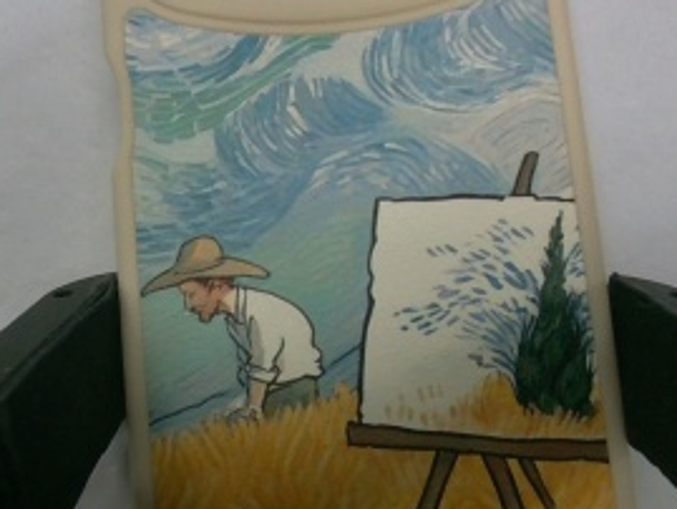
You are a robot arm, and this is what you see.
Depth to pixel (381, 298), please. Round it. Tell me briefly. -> That's 8 cm.
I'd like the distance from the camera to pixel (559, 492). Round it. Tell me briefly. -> About 8 cm.
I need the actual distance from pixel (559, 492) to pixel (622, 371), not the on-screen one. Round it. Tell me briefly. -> They're about 2 cm apart.
